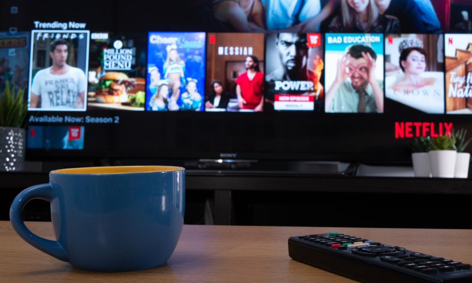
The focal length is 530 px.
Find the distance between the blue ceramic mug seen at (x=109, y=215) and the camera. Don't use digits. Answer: Forty-two centimetres.
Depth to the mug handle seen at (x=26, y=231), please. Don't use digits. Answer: Forty-three centimetres.
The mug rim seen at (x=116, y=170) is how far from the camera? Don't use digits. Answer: Forty-eight centimetres.
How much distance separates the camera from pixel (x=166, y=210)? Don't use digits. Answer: Forty-four centimetres.
